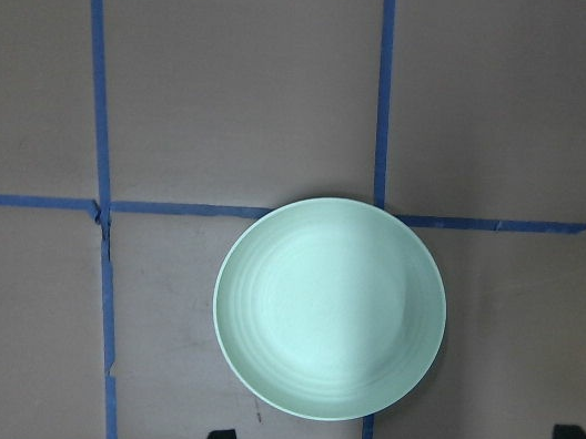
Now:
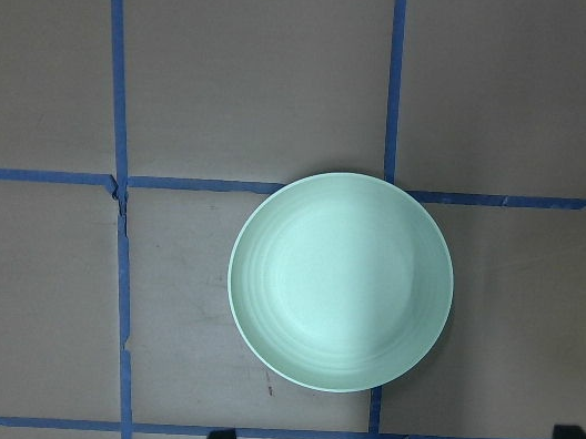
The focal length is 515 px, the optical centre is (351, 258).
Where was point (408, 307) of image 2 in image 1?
[400, 334]
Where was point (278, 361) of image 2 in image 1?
[265, 390]
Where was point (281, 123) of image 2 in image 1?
[268, 146]
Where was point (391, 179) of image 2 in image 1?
[381, 203]
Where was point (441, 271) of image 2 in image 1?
[433, 297]
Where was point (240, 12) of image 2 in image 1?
[225, 33]
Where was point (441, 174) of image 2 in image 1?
[433, 197]
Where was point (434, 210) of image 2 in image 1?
[426, 234]
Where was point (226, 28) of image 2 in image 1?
[211, 49]
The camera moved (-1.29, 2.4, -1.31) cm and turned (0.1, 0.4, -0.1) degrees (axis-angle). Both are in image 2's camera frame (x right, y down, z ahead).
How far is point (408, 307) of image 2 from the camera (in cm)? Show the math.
In image 1: (400, 334)
Lens distortion: small
Corrected for the turn = (400, 334) rotated by (-0.1, -0.4, 0.1) degrees = (396, 335)
Parallax in y = 335 − 307 = 28 px
Pixels from centre = 335 − 258 = 77 px
Depth = (focal length × move down − pixels from centre × move ahead) / parallax = (515 × 2.4 − 77 × (-1.31)) / 28 = (1236 − (-100.87)) / 28 = 1336.87 / 28 = 47.7 cm
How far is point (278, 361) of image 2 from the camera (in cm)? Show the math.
In image 1: (265, 390)
Lens distortion: small
Corrected for the turn = (265, 390) rotated by (-0.1, -0.4, 0.1) degrees = (261, 391)
Parallax in y = 391 − 361 = 30 px
Pixels from centre = 391 − 258 = 133 px
Depth = (focal length × move down − pixels from centre × move ahead) / parallax = (515 × 2.4 − 133 × (-1.31)) / 30 = (1236 − (-174.23)) / 30 = 1410.23 / 30 = 47.0 cm
